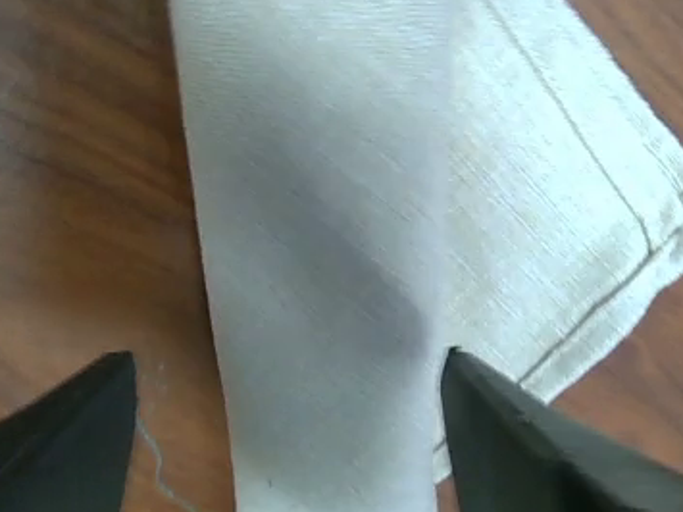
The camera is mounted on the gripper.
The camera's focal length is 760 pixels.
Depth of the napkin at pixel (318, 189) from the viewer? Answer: 14.6 cm
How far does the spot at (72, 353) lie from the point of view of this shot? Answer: 18.1 cm
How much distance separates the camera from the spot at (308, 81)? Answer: 13.8 cm
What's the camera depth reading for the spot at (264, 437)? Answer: 17.2 cm
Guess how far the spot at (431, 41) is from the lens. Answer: 14.4 cm
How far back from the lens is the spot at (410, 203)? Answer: 15.2 cm
